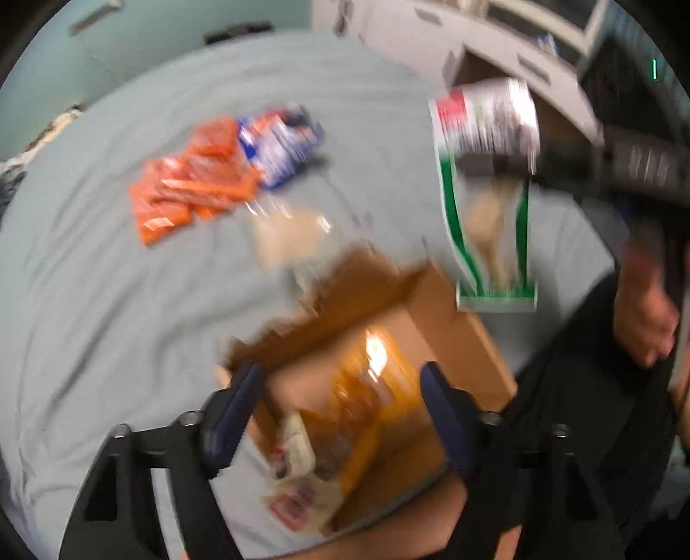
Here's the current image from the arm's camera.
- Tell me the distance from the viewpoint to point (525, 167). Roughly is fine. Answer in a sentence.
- The camera is separated from point (525, 167) by 11 centimetres.
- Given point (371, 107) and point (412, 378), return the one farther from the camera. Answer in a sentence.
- Of point (371, 107) and point (412, 378), the one farther from the camera is point (371, 107).
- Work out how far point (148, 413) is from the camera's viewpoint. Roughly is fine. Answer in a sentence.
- From where the picture was taken, point (148, 413) is about 18 centimetres away.
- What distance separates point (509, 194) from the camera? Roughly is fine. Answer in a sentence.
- In camera coordinates, point (509, 194) has a depth of 13 centimetres.
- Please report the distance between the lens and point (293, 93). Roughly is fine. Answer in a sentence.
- From where the picture was taken, point (293, 93) is about 38 centimetres away.
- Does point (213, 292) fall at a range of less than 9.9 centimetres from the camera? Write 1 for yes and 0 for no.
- 0
